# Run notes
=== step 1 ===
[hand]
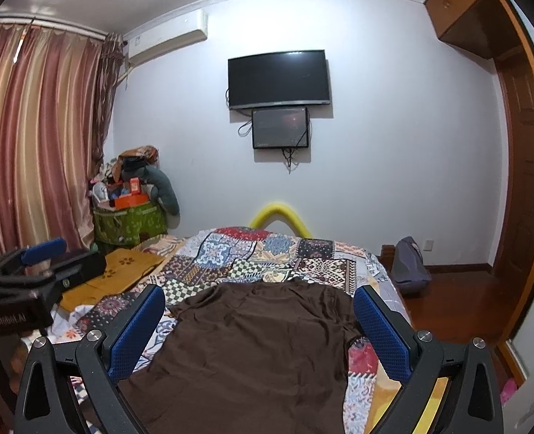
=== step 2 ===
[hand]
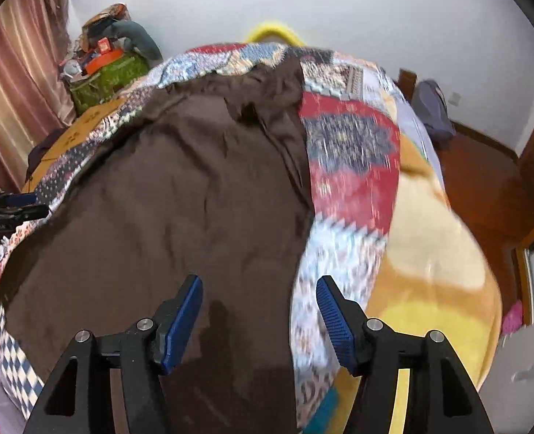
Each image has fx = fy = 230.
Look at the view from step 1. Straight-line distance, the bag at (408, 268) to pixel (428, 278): 16 cm.
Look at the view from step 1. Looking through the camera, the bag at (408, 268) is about 126 cm away.
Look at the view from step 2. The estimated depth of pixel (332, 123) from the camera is 24 cm.
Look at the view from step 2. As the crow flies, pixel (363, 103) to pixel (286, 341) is 30 cm.
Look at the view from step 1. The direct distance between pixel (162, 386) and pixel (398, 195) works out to 172 cm.
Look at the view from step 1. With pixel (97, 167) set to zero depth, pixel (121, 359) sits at -160 cm.
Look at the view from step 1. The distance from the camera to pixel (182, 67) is 154 cm.
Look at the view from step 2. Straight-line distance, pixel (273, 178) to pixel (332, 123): 11 cm.
